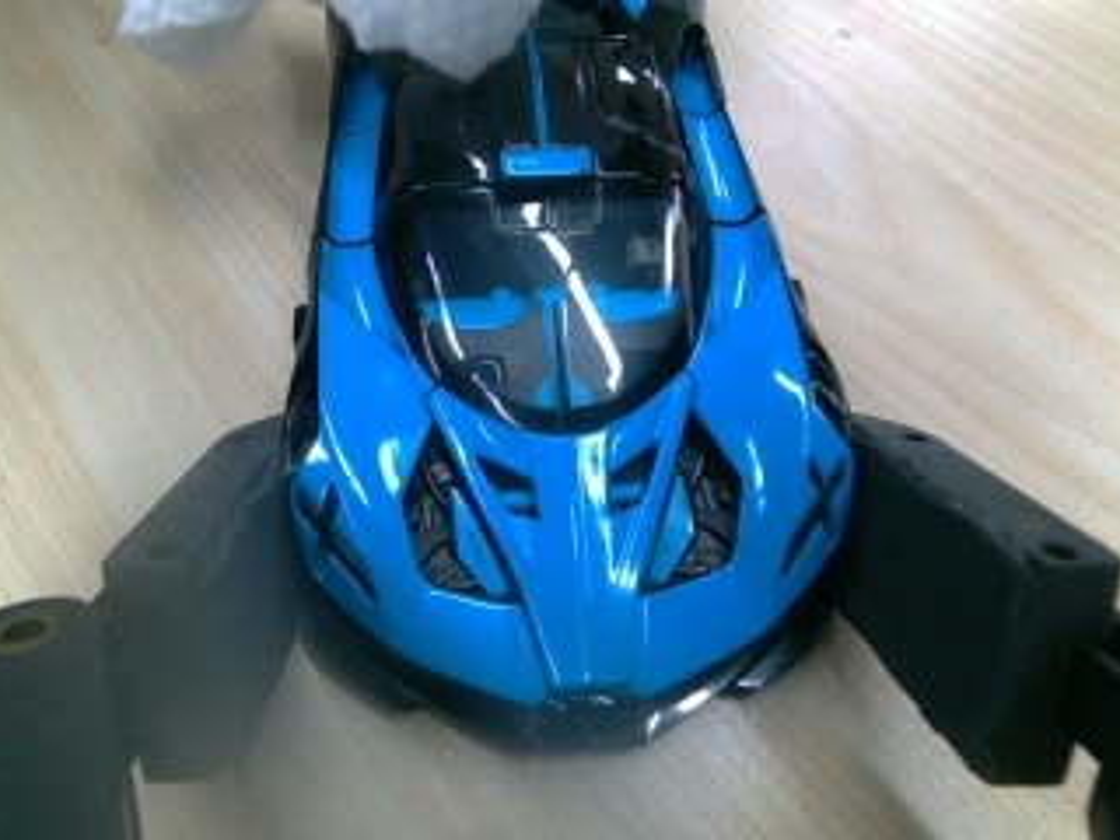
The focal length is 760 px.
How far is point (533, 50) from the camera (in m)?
0.093
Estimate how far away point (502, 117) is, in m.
0.088
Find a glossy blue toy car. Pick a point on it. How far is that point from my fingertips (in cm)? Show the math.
Where the fingertips would meet: at (559, 463), depth ≈ 11.2 cm
Glossy blue toy car: at (568, 453), depth ≈ 7.8 cm
Ahead = object depth − fingertip depth = 7.8 − 11.2 = -3.4 cm
Right of the fingertips ≈ -0.2 cm
Down from the fingertips ≈ -0.3 cm
Total distance = √(ahead² + right² + down²) = √((-3.4)² + (-0.2)² + (-0.3)²) = 3.4 cm
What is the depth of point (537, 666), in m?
0.072
